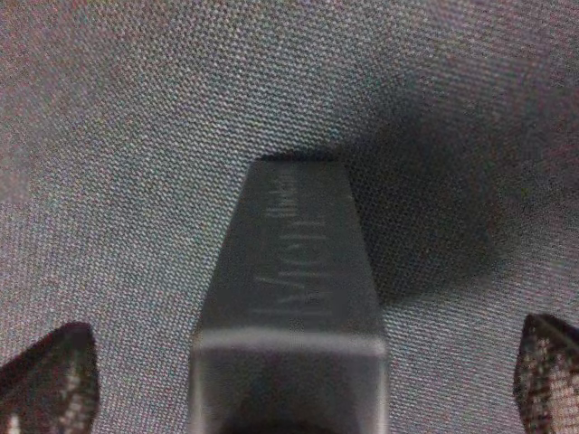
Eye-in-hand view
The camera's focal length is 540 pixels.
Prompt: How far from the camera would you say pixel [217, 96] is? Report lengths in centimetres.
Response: 17.6 centimetres

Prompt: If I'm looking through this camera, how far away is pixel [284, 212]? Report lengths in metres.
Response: 0.142 metres

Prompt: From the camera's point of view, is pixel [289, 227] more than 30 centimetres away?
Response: no

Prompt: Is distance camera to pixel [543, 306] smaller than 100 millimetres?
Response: no

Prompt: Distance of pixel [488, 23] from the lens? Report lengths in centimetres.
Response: 16.7 centimetres

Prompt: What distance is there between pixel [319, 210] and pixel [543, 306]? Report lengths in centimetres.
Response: 11.2 centimetres

